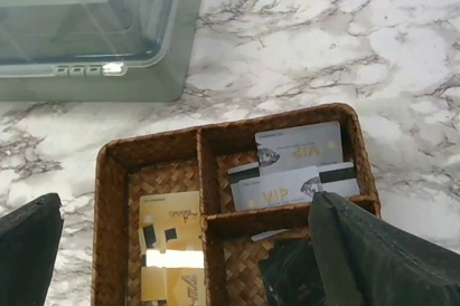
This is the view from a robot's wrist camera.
1. How far does the camera sit from the tan card @ column 171, row 260?
a. 464 millimeters
b. 1145 millimeters
c. 295 millimeters
d. 729 millimeters
a. 464 millimeters
2. how far left-right is the tan card @ column 171, row 260 relative to the hand
a. 29 millimeters left
b. 29 millimeters right
a. 29 millimeters left
